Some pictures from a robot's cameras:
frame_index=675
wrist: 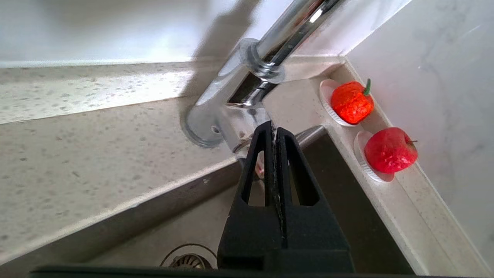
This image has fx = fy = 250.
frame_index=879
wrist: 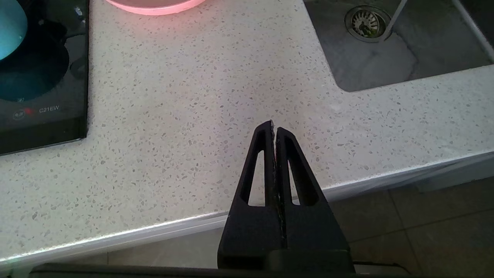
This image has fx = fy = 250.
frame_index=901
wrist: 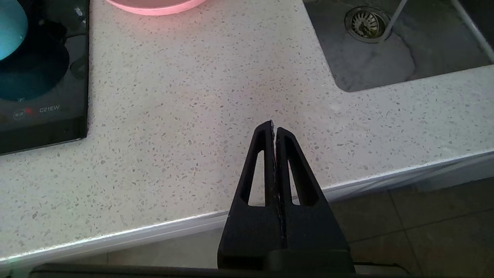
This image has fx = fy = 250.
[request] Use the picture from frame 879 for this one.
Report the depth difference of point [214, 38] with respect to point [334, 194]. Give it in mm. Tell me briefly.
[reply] Around 49 mm deeper.
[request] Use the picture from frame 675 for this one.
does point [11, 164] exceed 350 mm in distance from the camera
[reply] no
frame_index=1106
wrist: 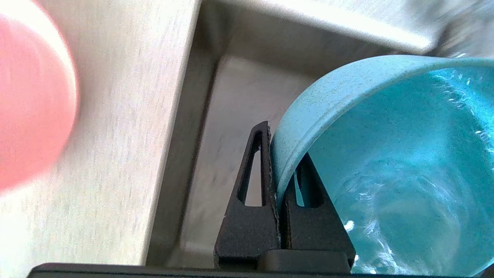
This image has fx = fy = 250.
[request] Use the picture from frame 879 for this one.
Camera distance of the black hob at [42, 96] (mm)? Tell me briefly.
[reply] Approximately 300 mm.
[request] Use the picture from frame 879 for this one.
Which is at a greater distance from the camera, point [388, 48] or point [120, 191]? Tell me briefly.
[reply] Point [388, 48], I'd say.
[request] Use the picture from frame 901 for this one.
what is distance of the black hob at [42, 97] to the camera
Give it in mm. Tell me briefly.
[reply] Looks like 301 mm.
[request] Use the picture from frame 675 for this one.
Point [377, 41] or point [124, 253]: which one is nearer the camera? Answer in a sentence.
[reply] Point [124, 253] sits closer.
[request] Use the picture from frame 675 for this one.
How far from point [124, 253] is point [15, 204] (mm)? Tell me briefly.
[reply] About 235 mm, straight-line.
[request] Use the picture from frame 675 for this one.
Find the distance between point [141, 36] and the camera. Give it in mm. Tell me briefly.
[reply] Close to 201 mm.
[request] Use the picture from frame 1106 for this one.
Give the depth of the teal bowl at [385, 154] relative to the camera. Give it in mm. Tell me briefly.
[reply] 148 mm from the camera.
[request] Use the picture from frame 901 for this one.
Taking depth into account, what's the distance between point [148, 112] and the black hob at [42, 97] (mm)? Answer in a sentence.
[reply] The distance is about 134 mm.
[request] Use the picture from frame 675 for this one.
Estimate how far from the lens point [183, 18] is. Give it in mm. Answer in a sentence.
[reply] The depth is 209 mm.
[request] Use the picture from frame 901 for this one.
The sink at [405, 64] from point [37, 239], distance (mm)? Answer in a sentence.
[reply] I get 461 mm.
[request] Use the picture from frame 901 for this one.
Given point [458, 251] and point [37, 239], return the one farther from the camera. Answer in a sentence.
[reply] Point [458, 251] sits farther back.
